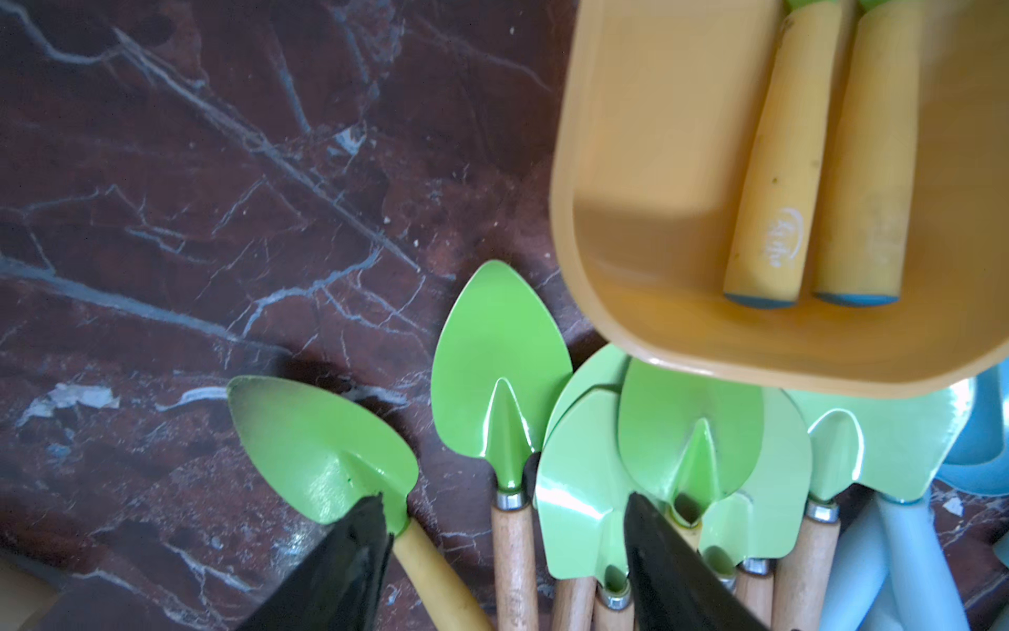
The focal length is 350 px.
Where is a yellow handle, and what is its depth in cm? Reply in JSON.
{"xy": [453, 610], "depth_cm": 19.5}
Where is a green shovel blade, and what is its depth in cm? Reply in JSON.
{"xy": [323, 450], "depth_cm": 18.4}
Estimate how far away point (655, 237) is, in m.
0.161
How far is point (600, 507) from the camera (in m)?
0.187
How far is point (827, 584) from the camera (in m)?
0.196
